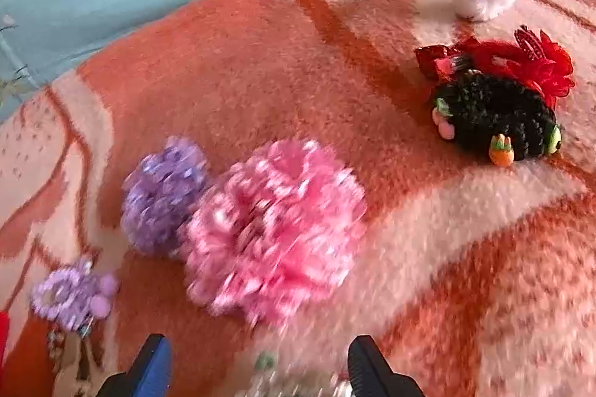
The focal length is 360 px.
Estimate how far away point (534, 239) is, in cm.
12.4
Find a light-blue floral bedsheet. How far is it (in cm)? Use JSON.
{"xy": [28, 9], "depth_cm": 31.4}
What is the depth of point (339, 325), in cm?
15.3
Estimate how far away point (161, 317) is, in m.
0.215
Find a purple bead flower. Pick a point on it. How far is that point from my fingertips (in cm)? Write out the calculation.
Where the fingertips would meet: at (259, 347), depth ≈ 12.9 cm
Purple bead flower: at (165, 187), depth ≈ 22.3 cm
Forward = object depth − fingertip depth = 22.3 − 12.9 = 9.4 cm
Right of the fingertips ≈ -5.9 cm
Down from the fingertips ≈ -7.4 cm
Straight-line distance = √(forward² + right² + down²) = √(9.4² + (-5.9)² + (-7.4)²) = 13.3 cm
